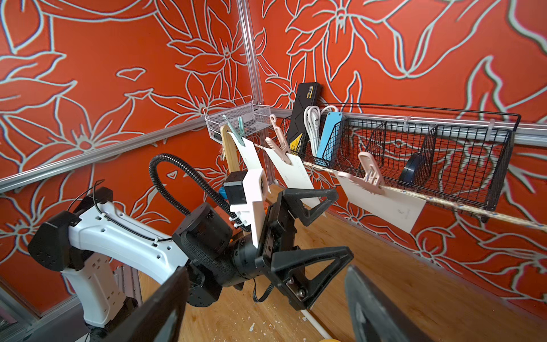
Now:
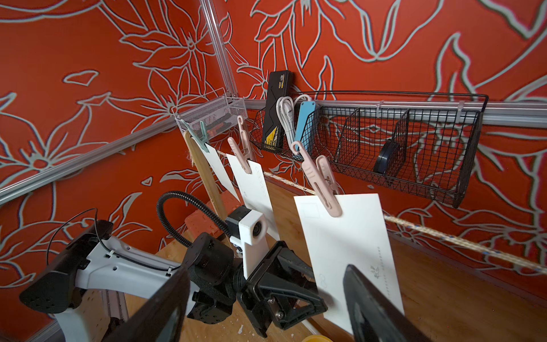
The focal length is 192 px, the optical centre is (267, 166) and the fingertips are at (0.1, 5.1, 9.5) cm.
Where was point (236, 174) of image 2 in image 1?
[276, 163]
